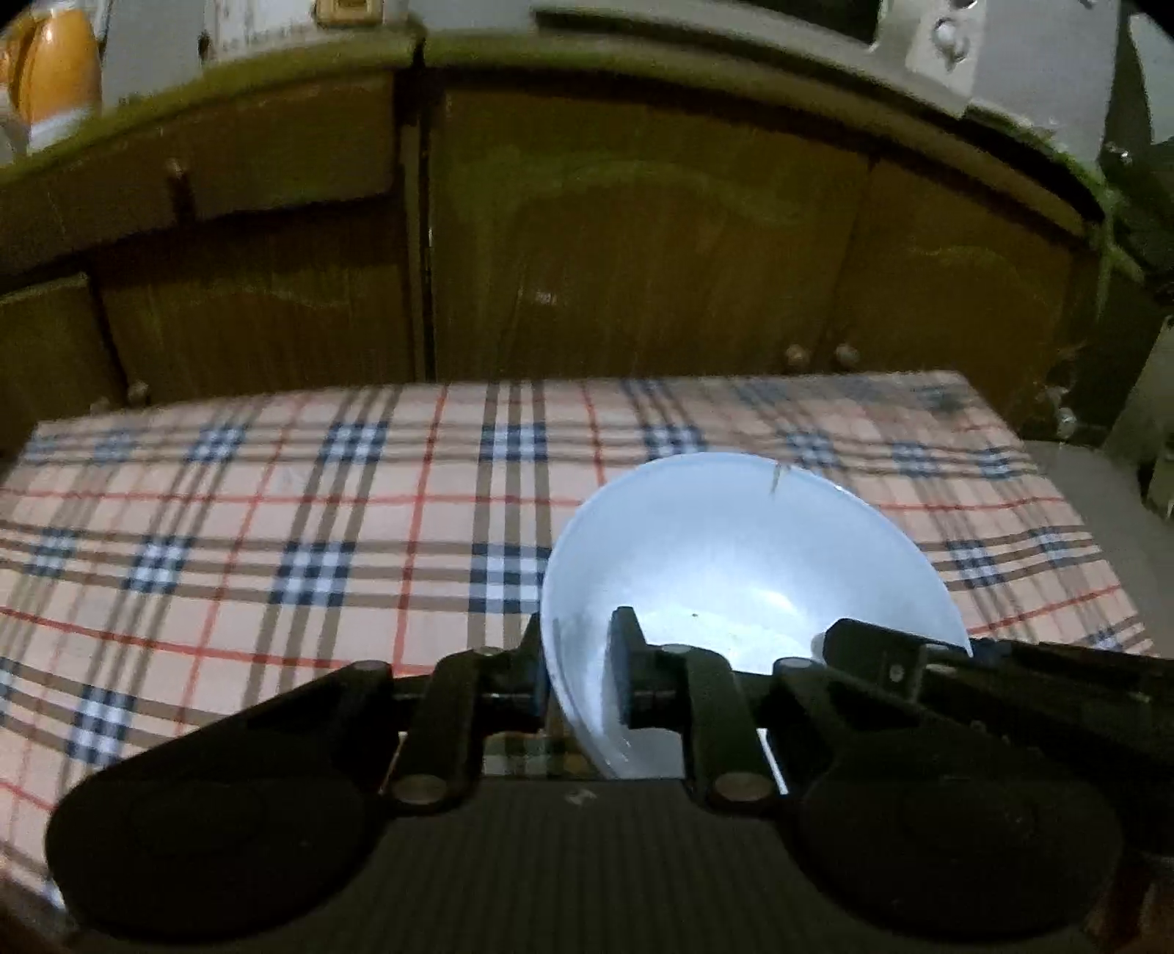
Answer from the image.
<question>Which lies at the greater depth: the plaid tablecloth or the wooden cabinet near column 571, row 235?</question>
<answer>wooden cabinet</answer>
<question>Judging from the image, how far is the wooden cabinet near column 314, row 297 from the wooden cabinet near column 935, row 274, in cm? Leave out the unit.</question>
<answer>60.8</answer>
